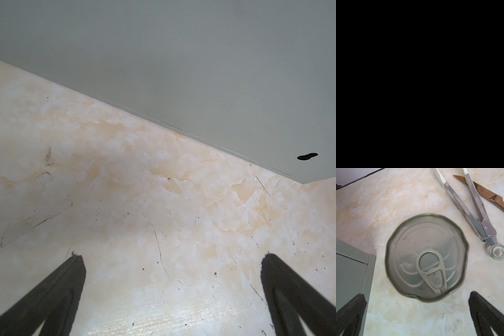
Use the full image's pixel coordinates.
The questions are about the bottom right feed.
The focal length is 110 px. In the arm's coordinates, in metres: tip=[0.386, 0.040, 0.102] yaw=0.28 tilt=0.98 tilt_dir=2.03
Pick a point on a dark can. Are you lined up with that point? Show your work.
Dark can: at (426, 257)
Spot straight below the gripper: (430, 298)
Error right in the image ~ -0.002 m
Error up in the image ~ 0.064 m
Image right, in the arm's axes = (cos(yaw), sin(yaw)) = (cos(0.28), sin(0.28)) = (0.961, 0.276)
Image up, in the arm's axes = (-sin(yaw), cos(yaw)) = (-0.276, 0.961)
Move = error right * image right + error up * image up = -0.002 * (0.961, 0.276) + 0.064 * (-0.276, 0.961) = (-0.020, 0.061) m
Target = tip + move = (0.386, 0.040) + (-0.020, 0.061) = (0.366, 0.101) m
Length of the move = sqrt((-0.020)**2 + 0.061**2) = 0.064 m
Lined up (within 0.02 m)? 0.064 >= 0.02, so no
